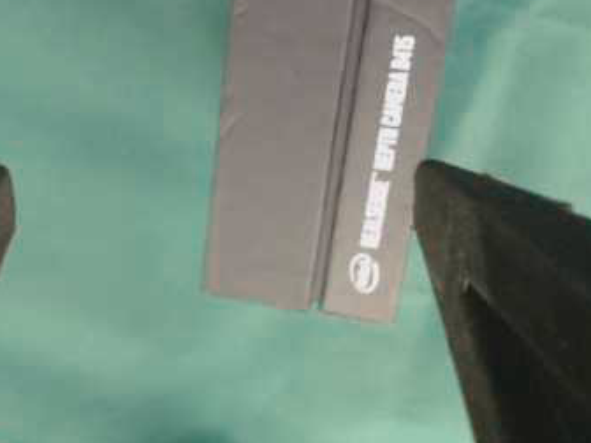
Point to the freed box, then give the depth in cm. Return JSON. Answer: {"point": [352, 27], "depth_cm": 28.1}
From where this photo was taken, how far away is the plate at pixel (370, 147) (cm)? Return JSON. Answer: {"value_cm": null}
